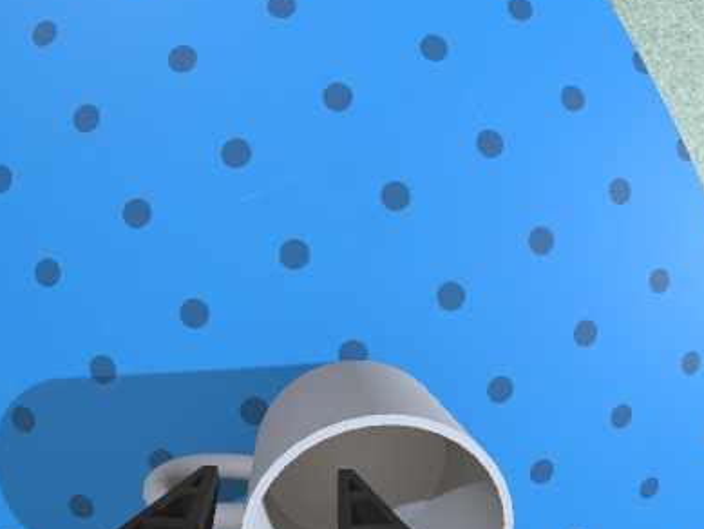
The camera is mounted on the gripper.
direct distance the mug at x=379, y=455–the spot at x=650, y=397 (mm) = 134
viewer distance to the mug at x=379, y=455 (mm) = 231
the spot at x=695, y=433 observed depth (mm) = 252
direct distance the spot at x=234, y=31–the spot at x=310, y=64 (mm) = 35
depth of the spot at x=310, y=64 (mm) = 226
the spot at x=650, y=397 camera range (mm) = 248
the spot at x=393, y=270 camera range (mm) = 233
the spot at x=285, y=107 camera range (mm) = 226
